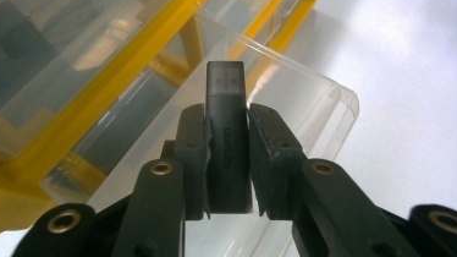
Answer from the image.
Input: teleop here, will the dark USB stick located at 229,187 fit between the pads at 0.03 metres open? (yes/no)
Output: yes
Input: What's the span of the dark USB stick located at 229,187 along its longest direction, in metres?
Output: 0.052
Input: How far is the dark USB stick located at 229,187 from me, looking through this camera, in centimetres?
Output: 8.4
